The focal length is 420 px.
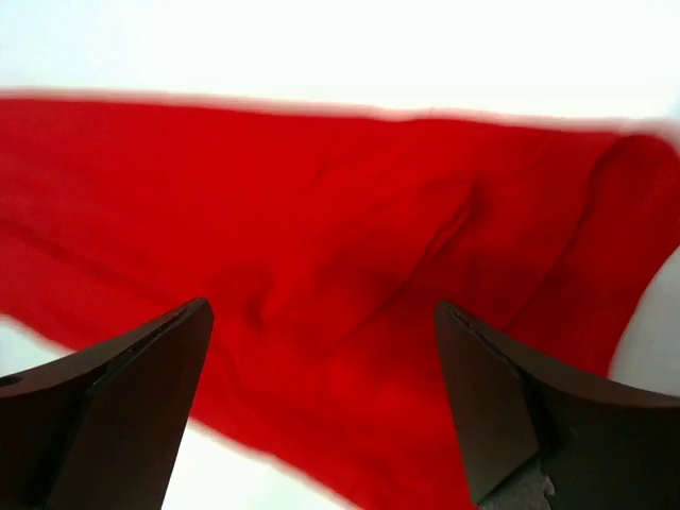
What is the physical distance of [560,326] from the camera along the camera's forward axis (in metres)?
0.208

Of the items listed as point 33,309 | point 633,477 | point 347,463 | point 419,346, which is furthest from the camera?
point 33,309

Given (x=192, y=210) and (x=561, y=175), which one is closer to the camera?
(x=561, y=175)

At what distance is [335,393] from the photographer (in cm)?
27.8

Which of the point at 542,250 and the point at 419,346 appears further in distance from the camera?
the point at 419,346

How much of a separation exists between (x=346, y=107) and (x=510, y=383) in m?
0.184

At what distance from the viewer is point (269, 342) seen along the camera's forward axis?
0.943ft

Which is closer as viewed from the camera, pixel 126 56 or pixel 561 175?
pixel 561 175

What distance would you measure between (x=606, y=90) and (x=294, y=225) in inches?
6.77

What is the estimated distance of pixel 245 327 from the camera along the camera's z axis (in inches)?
11.56

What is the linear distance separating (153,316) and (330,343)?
6.40 inches

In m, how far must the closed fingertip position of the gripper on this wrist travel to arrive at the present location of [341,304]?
0.109

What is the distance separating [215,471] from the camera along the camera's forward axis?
355mm

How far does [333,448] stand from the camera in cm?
29.1

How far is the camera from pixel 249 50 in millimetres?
248

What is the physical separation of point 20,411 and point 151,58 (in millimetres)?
285

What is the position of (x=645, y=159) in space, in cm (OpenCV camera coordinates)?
(13.2, -4.4, 17.8)

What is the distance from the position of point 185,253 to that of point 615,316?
0.267 metres

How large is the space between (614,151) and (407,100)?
3.89 inches

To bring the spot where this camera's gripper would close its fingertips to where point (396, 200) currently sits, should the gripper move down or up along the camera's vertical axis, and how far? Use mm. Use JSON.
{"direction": "up", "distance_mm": 50}

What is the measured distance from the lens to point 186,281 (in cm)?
30.9

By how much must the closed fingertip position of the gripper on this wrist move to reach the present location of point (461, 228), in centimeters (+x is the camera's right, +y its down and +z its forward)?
(7.0, -3.3, 6.8)

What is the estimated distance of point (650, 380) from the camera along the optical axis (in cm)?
19.6

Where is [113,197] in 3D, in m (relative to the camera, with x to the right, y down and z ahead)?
(-0.178, -0.050, 0.323)

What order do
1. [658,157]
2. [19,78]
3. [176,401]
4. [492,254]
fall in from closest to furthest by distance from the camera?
[176,401] → [658,157] → [492,254] → [19,78]

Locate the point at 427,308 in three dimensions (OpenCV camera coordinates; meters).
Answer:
(0.050, 0.027, 0.236)

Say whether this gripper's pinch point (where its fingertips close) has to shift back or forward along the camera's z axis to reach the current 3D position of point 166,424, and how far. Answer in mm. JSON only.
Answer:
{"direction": "back", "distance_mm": 38}
